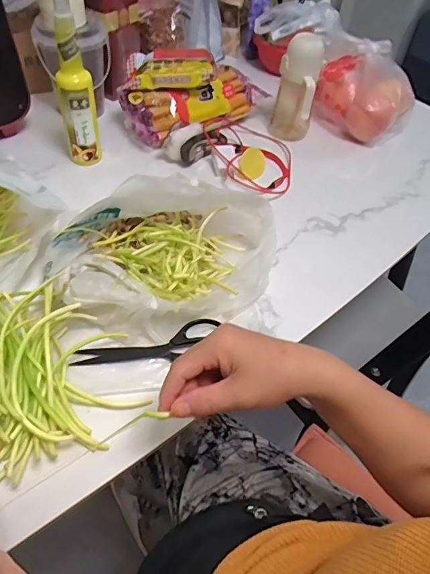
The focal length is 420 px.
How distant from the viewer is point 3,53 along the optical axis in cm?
65.4

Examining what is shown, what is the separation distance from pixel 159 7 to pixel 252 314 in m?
0.717

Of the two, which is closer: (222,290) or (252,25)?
(222,290)

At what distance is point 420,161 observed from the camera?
0.804 meters

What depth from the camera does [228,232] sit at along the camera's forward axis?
599 millimetres

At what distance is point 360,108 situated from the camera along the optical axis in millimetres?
785

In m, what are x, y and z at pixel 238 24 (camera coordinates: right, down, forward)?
(0.057, -0.625, 1.013)

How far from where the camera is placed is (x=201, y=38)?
0.959 meters

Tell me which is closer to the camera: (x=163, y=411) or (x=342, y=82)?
(x=163, y=411)

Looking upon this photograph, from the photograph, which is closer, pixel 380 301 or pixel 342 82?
pixel 342 82

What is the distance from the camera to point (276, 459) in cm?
58.1

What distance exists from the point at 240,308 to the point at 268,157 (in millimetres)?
354

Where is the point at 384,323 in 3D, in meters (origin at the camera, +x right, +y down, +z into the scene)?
(0.387, 0.083, 0.967)

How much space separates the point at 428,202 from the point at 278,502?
54.4cm

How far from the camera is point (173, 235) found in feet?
1.794

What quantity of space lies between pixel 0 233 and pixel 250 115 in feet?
1.735

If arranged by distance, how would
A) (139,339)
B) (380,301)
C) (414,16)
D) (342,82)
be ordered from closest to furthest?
(139,339), (342,82), (380,301), (414,16)

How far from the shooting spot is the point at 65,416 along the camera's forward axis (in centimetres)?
41.0

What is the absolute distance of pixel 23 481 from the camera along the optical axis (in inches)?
15.30

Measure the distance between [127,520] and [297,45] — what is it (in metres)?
1.046

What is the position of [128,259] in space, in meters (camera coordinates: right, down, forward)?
(-0.106, -0.033, 0.518)

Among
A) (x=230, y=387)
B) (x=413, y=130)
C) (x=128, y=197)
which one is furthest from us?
(x=413, y=130)

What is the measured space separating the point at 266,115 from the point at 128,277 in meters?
0.571
